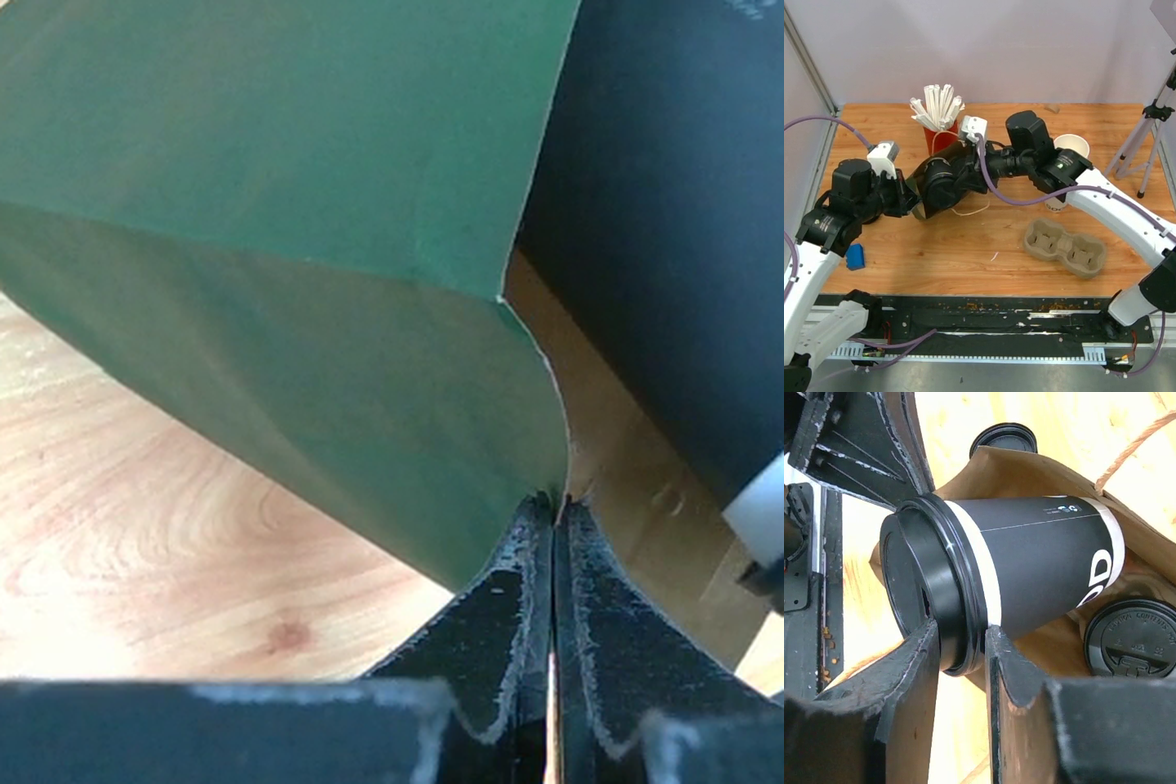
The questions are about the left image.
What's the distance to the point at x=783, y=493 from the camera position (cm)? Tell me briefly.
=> Somewhere near 10 cm.
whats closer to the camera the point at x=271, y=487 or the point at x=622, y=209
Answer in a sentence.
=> I'd say the point at x=622, y=209.
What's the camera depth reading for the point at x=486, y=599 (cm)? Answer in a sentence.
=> I'd estimate 10 cm.
